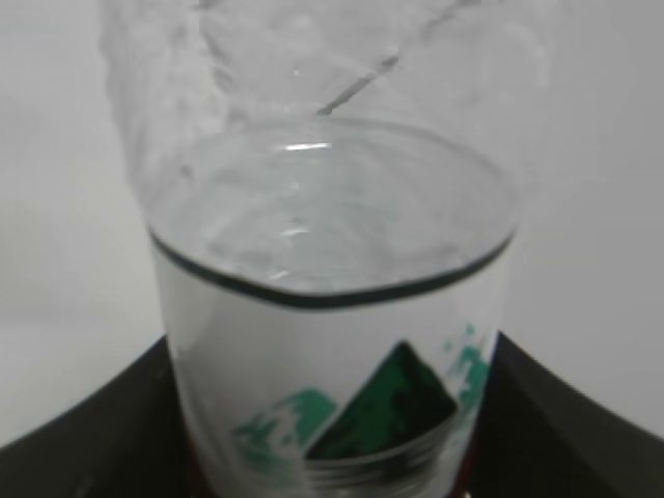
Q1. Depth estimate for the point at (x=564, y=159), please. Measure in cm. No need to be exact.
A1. It's about 31 cm away.

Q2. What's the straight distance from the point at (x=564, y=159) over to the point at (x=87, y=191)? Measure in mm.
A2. approx 275 mm

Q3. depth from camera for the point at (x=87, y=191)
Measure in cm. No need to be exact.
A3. It's roughly 28 cm from the lens.

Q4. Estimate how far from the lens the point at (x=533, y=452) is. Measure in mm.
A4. That's 73 mm.

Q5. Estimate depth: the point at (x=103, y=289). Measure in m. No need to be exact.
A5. 0.25 m or so.

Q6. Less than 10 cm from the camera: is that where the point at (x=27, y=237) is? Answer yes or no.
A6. No.

